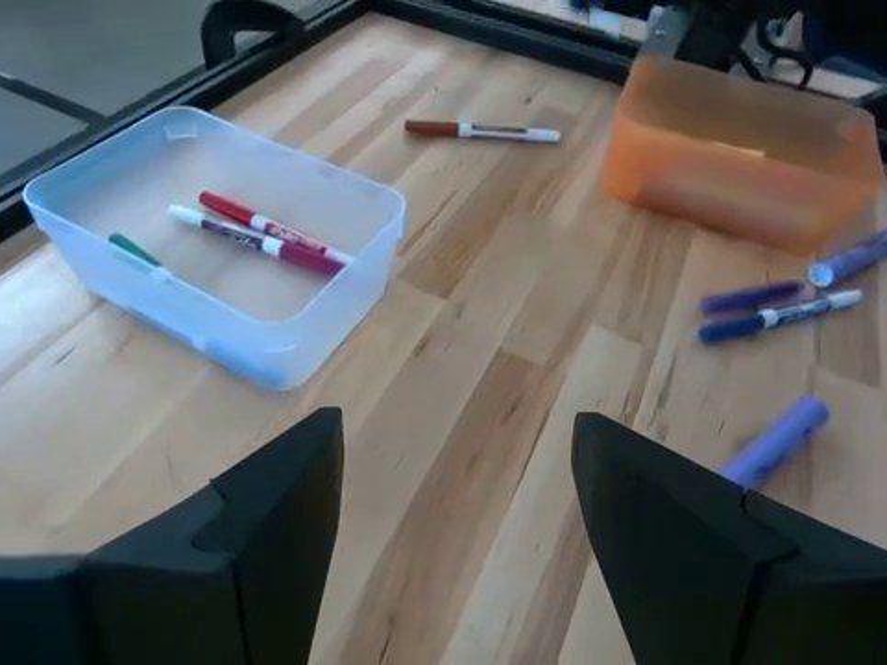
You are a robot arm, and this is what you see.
To make the centring error on the orange bin located at (747, 156) worse, should the camera be rotated right or left?
(a) left (b) right
Answer:
(a)
Which way does the orange bin located at (747, 156) travel if it's shoved inward, toward the photo's middle, left or right?
(a) left (b) right
Answer:
(a)
